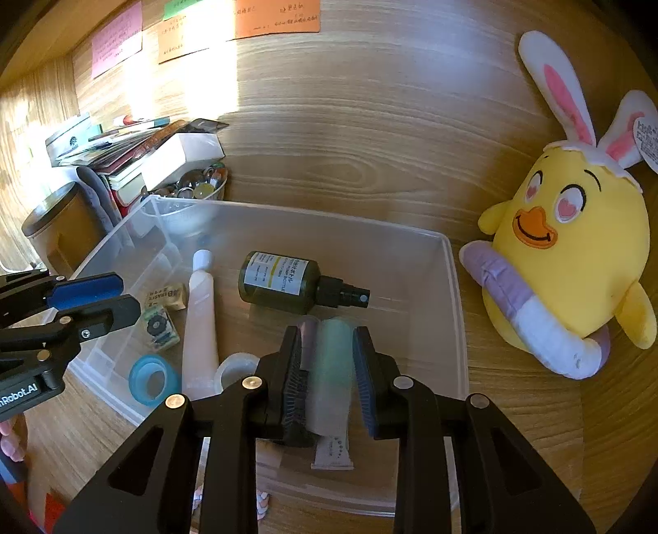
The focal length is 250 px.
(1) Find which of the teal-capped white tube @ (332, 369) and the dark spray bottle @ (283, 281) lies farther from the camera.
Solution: the dark spray bottle
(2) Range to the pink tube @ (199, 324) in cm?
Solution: 17.1 cm
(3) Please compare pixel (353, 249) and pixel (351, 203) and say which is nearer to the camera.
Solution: pixel (353, 249)
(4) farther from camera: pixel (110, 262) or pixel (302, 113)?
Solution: pixel (302, 113)
